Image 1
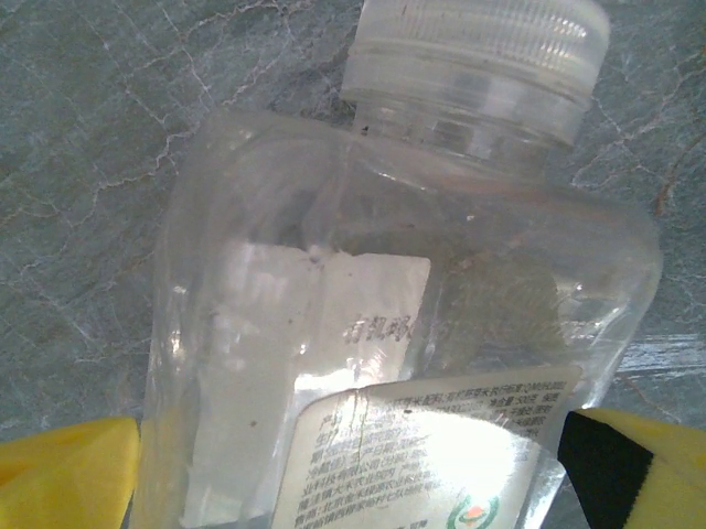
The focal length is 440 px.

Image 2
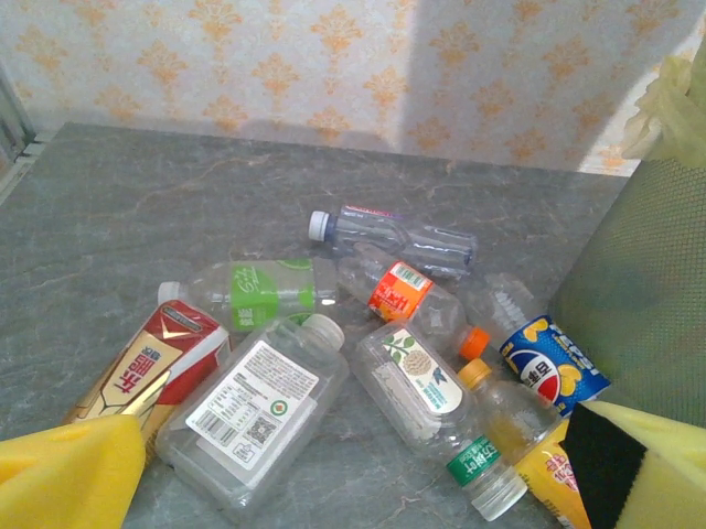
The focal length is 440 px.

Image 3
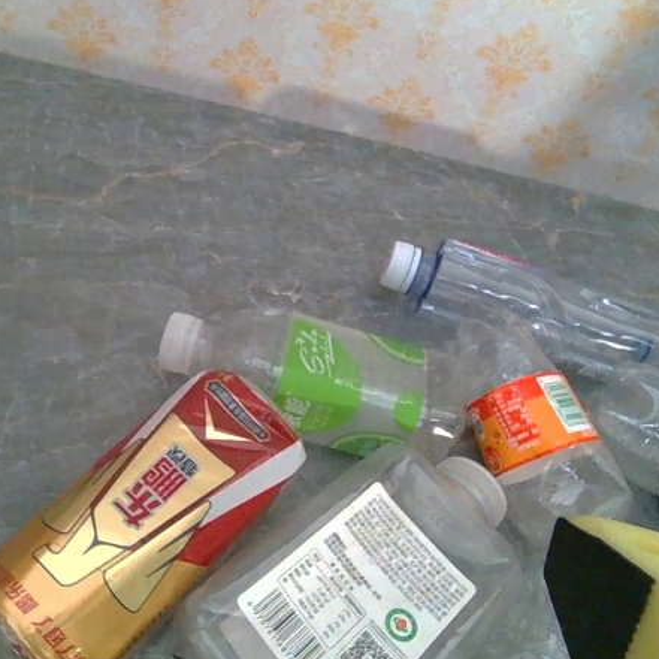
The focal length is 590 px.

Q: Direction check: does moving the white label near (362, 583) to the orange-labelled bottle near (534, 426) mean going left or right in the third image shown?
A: right
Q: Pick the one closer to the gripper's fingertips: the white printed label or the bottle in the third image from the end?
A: the white printed label
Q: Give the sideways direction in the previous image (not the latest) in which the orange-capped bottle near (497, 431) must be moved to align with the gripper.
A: left
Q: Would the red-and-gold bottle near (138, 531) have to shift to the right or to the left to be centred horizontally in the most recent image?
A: right
